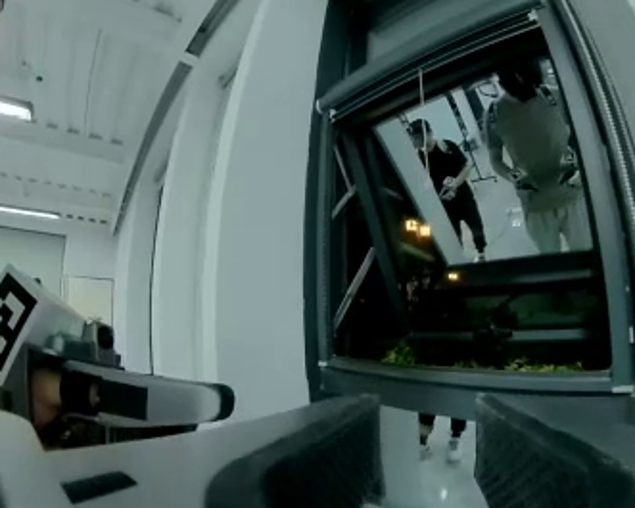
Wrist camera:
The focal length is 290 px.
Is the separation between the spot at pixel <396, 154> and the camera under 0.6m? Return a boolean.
False
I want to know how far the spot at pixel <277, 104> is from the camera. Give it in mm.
844mm
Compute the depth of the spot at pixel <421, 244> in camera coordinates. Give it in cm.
113.6cm
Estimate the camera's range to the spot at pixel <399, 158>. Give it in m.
1.119m
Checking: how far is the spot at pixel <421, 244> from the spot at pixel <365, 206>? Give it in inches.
13.1in
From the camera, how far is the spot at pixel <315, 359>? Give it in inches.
31.3in
